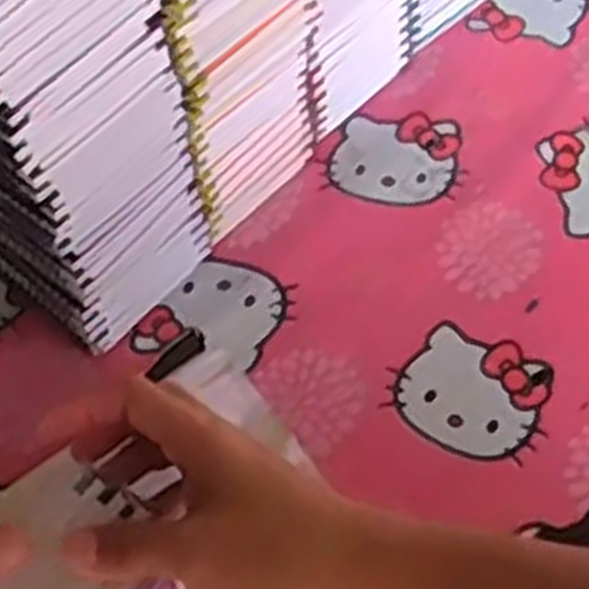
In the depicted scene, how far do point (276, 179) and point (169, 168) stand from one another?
11.8cm

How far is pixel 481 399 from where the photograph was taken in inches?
24.94

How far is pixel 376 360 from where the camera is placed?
0.648 m

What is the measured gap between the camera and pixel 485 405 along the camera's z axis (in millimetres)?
631

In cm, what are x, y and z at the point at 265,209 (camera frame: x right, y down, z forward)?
(-1.8, -5.4, 70.7)

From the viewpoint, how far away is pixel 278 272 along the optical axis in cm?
68.1

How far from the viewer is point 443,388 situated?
2.095ft

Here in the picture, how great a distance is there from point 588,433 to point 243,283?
0.719ft

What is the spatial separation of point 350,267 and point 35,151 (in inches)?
9.34

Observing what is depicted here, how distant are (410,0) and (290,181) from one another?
0.141 m

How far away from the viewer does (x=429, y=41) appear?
0.758m

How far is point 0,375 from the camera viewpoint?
0.665 meters

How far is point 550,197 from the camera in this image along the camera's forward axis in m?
0.696

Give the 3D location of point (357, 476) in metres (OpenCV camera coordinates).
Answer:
(0.035, 0.098, 0.617)

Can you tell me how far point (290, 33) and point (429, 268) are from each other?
0.165m

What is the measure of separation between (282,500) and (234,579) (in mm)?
33

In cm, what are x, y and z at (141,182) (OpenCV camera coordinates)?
(-7.8, -5.8, 58.6)

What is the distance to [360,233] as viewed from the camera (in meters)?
0.693
